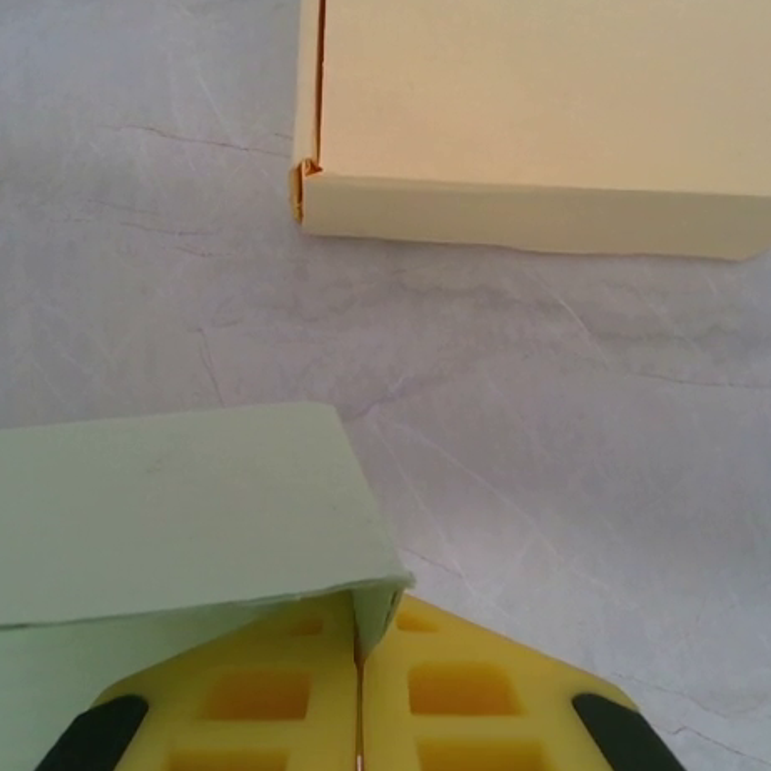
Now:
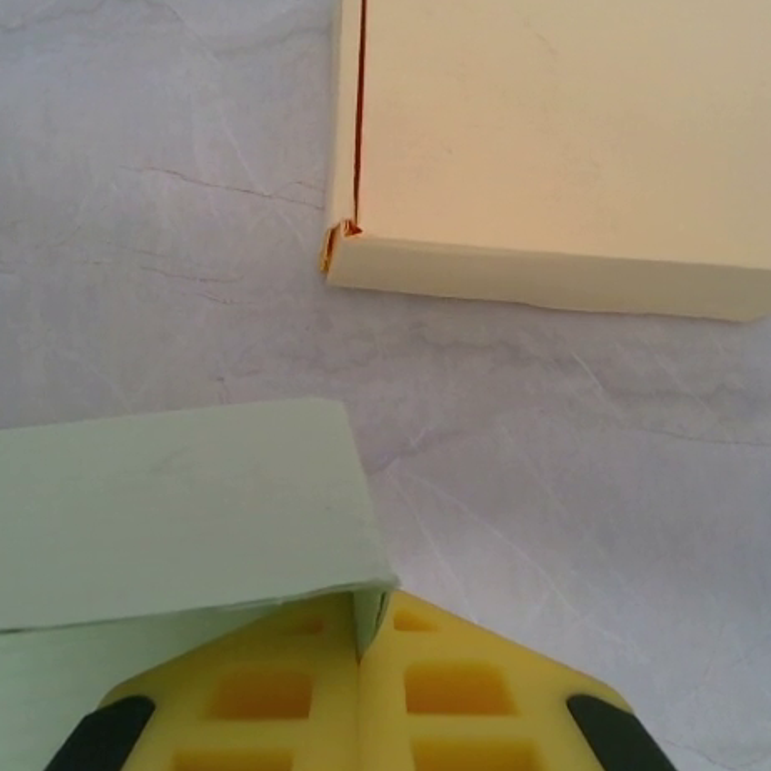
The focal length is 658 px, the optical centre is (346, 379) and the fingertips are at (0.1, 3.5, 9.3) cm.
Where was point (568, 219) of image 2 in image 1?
[539, 151]
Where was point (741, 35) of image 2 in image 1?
out of view
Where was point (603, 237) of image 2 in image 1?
[575, 168]
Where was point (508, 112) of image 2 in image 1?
[475, 43]
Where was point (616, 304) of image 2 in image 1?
[600, 244]
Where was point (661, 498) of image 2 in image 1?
[651, 442]
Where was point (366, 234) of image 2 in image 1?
[327, 172]
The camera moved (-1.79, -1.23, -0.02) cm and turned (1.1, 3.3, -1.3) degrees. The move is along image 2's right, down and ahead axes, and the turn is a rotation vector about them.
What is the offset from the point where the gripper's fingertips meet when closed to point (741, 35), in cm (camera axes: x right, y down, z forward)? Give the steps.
Same point in image 1: out of view, so can't triangulate
Depth by eye: about 18.4 cm
Right of the camera: about 11.2 cm
Down from the camera: about -9.7 cm
Offset = (right, down, depth) - fingertips = (11.2, -9.7, 18.4) - (0.1, 3.5, 9.3) = (11.1, -13.2, 9.1) cm
Is that point where the fingertips would close? no
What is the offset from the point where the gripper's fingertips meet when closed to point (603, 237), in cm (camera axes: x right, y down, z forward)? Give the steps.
Same point in image 1: (575, 168)
Lens distortion: small
Without the rotation = (575, 168) rotated by (-1.1, -3.3, 1.3) degrees = (537, 190)
Disparity in x = 537 - 603 = -66 px
Pixels from centre = 537 - 346 = 191 px
Depth = (focal length * move right - pixels from centre * move ahead) / disparity = (658 * (-1.79) - 191 * (-0.02)) / (-66) = (-1177.82 - (-3.82)) / (-66) = -1174 / (-66) = 17.8 cm
Right of the camera = (x - centre x) * depth / focal length = (603 - 346) * 17.8 / 658 = 7.0 cm
Down from the camera = (y - centre y) * depth / focal length = (237 - 379) * 17.8 / 658 = -3.8 cm
Offset = (right, down, depth) - fingertips = (7.0, -3.8, 17.8) - (0.1, 3.5, 9.3) = (6.9, -7.3, 8.5) cm
Is that point where the fingertips would close? no
